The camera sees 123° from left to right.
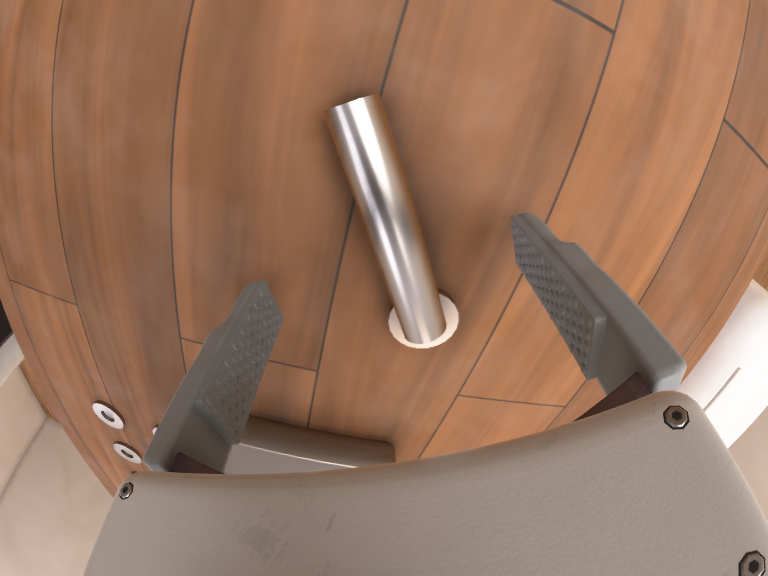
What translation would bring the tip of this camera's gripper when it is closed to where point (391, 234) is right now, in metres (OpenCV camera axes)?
(0.001, -0.014, -0.008)

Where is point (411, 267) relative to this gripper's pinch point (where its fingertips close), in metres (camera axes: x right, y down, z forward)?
(0.009, -0.001, 0.000)

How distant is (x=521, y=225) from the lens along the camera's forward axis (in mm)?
124

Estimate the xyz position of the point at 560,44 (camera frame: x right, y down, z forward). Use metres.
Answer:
(0.074, -0.103, 0.113)

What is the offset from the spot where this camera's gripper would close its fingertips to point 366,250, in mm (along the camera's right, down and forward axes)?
(-10, -11, 20)

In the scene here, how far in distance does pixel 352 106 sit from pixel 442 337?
0.403 feet

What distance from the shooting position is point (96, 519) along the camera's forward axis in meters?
1.297

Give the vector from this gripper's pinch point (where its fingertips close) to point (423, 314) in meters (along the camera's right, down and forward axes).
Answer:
(0.015, 0.019, 0.012)

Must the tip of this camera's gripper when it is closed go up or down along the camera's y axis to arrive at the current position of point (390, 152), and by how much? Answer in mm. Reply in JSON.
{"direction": "up", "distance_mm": 43}

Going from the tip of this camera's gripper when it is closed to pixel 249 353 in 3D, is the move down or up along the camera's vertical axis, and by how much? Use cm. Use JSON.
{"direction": "down", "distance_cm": 3.1}

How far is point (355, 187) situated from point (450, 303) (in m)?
0.077

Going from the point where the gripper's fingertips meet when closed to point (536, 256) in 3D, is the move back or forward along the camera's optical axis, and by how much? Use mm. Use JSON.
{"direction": "back", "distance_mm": 36}

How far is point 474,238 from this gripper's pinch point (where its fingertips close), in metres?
0.046

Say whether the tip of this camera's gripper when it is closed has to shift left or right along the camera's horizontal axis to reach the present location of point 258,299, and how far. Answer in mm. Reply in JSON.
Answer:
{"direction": "left", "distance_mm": 53}

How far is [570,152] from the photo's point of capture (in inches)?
5.46

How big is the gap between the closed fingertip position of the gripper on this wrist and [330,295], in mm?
46

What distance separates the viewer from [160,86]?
12.1cm

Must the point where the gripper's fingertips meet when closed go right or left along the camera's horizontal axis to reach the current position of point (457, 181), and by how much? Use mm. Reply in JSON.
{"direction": "right", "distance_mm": 30}

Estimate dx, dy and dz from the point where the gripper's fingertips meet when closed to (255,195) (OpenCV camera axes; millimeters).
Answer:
(-60, -35, 5)

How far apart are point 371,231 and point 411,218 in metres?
0.017
